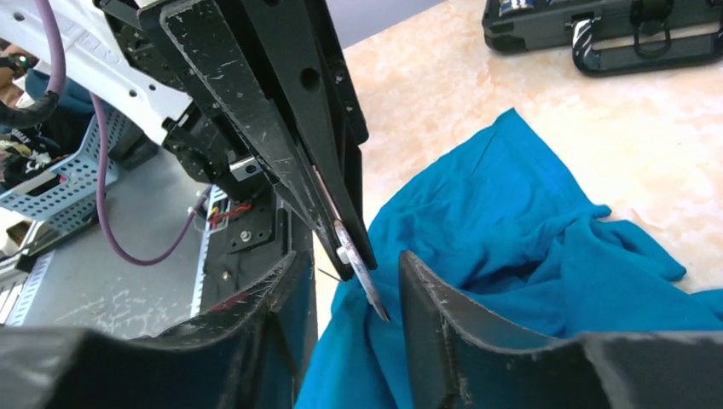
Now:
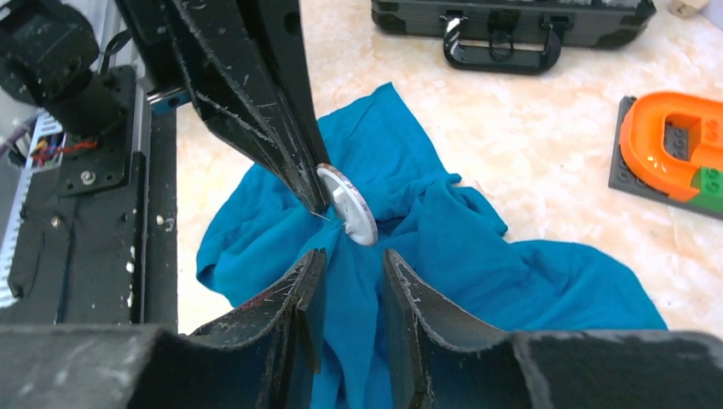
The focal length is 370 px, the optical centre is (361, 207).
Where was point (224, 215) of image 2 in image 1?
hidden
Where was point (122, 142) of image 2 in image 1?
[269, 202]
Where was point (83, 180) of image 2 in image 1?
[242, 238]
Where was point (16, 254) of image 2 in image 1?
[201, 302]
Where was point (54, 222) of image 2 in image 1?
[225, 276]
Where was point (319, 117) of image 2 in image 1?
[438, 156]
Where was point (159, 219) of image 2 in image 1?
hidden
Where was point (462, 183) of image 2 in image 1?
[613, 216]
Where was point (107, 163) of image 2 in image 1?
[259, 221]
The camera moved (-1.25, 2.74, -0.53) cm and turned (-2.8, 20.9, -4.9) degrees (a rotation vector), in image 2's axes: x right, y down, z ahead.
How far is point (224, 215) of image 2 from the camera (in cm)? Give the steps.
Match in image 1: hidden, so can't triangulate
Estimated depth: about 35.5 cm
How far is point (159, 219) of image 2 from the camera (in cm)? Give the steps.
Match in image 1: hidden, so can't triangulate
Estimated depth: about 38.0 cm
